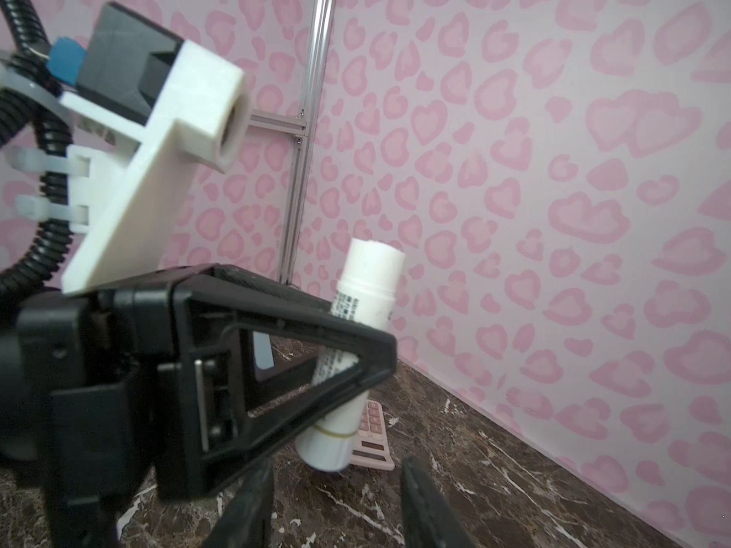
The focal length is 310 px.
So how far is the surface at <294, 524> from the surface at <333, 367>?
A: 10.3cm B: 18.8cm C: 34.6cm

C

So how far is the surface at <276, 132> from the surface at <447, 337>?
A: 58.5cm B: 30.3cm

A

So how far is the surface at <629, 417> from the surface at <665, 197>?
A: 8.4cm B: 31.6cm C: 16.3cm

B

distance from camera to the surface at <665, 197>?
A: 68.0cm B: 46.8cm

B

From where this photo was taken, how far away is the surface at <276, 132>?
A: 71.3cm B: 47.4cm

A

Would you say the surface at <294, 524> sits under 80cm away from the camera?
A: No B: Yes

B

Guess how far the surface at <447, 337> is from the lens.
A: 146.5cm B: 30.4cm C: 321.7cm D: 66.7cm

D

